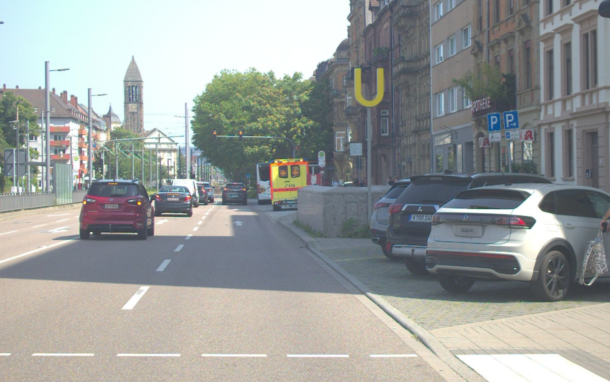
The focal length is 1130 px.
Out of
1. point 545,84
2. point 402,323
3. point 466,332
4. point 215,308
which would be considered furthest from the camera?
point 545,84

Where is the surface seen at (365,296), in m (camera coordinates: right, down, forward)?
(0.80, 1.38, 15.00)

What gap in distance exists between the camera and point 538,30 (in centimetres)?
5138

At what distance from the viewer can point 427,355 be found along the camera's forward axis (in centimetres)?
987

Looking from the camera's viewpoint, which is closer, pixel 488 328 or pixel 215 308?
pixel 488 328

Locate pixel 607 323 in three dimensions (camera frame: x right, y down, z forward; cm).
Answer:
(321, 139, 1206)

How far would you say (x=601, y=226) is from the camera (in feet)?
48.6

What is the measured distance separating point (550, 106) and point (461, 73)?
66.8 ft

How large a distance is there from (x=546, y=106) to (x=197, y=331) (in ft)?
132

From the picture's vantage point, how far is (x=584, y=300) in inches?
572

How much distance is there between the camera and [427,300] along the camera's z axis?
1425cm

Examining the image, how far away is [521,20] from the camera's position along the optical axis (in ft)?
178

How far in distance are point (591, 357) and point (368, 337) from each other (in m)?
2.30

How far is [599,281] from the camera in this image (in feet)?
46.5

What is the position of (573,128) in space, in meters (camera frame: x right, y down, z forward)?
(10.96, -2.55, 46.30)

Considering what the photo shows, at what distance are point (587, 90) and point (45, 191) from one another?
3178 cm

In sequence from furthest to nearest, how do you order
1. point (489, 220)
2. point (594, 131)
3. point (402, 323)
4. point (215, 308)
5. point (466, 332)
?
point (594, 131) → point (489, 220) → point (215, 308) → point (402, 323) → point (466, 332)

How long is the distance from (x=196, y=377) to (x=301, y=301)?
5654 mm

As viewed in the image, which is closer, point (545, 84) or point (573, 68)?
point (573, 68)

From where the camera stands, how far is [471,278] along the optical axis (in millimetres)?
15379

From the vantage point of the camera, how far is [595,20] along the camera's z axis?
42.7 m

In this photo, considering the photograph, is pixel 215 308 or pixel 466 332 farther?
pixel 215 308

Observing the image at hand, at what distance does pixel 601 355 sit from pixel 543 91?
41.7 meters
